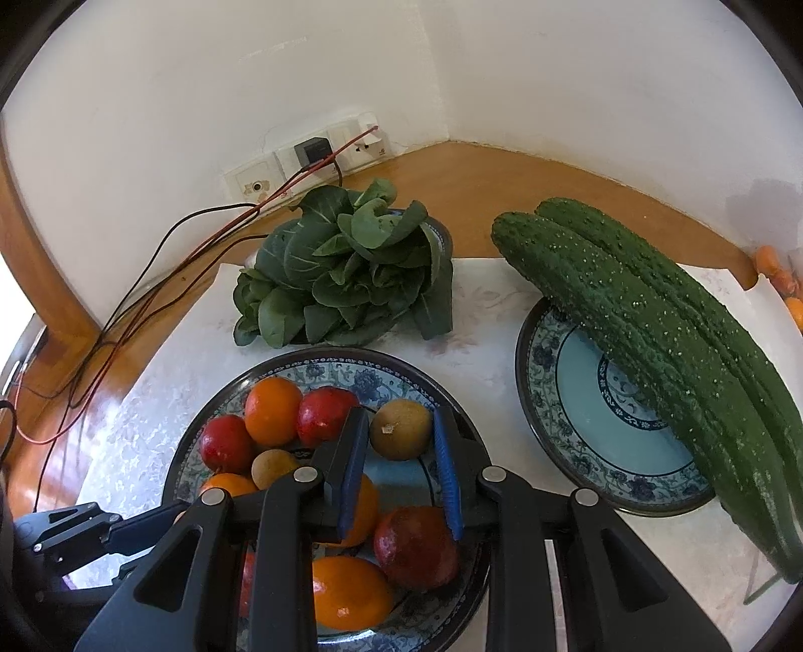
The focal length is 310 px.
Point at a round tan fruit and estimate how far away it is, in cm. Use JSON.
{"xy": [402, 424], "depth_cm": 11.5}
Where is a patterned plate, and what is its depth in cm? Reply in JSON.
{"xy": [589, 420], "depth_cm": 12.2}
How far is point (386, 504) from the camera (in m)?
0.120
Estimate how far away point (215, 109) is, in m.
0.300
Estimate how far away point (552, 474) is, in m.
0.114
